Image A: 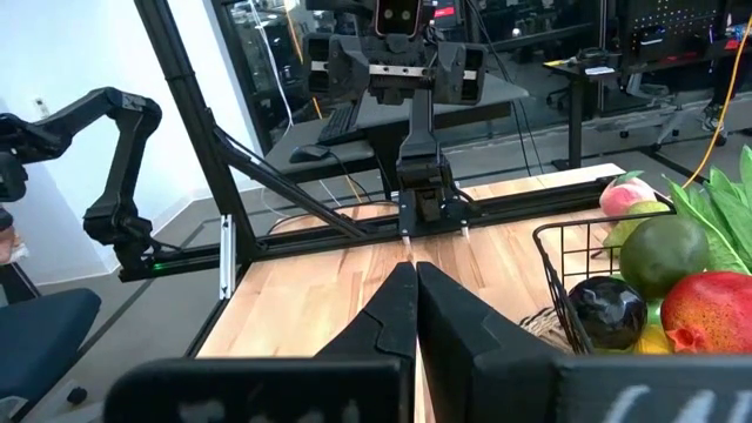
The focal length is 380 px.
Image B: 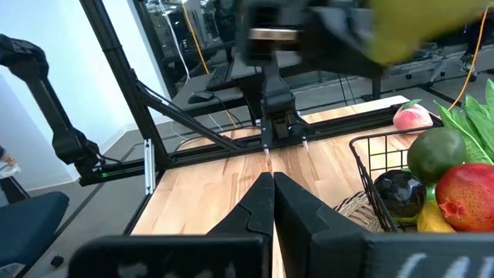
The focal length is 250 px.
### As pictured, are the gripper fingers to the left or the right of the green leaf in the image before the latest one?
left

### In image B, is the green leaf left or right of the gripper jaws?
right

